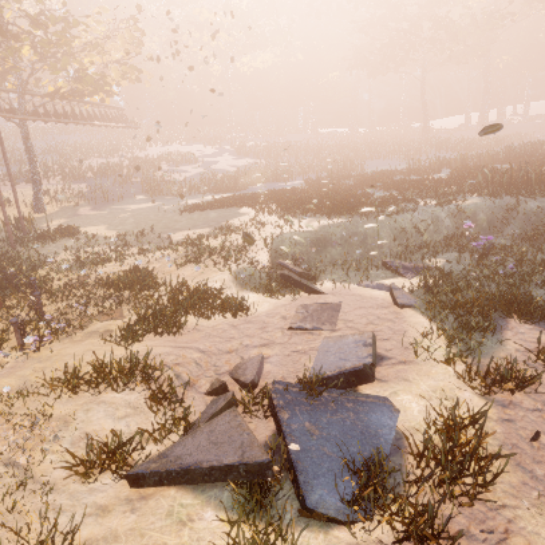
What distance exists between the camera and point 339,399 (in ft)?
21.4

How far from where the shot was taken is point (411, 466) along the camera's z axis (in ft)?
16.6

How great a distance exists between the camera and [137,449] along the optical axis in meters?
5.87

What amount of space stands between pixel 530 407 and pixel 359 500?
3227 millimetres

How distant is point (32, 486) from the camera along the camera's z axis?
17.8 ft

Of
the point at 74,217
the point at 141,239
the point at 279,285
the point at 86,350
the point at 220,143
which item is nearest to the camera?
the point at 86,350

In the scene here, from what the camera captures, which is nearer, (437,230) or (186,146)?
(437,230)

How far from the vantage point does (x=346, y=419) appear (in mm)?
6124

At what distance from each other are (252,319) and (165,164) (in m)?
38.5

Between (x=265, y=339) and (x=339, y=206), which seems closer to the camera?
(x=265, y=339)

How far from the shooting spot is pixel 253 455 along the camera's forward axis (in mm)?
5007

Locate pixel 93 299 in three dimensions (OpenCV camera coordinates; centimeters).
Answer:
(-496, 73, 1166)

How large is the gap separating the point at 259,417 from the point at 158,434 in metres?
1.47

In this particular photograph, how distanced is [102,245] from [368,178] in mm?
17458

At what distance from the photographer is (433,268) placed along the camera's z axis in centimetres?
1214

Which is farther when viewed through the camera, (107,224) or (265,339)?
(107,224)

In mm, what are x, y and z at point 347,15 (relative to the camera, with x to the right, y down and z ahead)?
(9546, -33121, 54437)

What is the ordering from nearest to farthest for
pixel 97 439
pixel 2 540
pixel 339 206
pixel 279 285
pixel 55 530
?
pixel 55 530
pixel 2 540
pixel 97 439
pixel 279 285
pixel 339 206

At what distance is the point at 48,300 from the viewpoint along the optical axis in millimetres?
12164

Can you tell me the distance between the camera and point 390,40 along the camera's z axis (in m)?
48.2

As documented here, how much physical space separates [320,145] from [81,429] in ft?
155

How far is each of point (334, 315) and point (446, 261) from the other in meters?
4.89

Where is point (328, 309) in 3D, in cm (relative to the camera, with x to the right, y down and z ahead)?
(133, 89, 1037)
